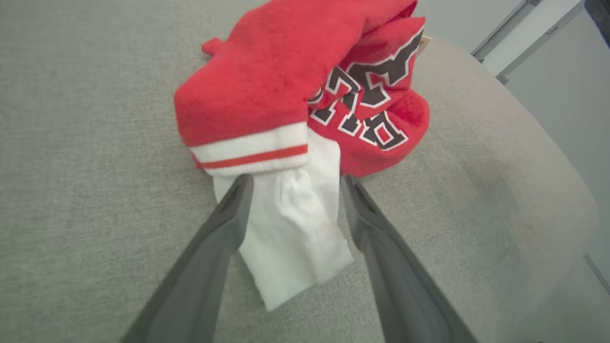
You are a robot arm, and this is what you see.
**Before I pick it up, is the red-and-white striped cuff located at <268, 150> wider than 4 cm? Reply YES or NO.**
NO

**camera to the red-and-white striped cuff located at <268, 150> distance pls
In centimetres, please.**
10.5 cm

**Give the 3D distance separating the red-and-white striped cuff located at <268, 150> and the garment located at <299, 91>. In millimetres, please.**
29 mm

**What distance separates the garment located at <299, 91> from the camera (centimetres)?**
9.8 cm

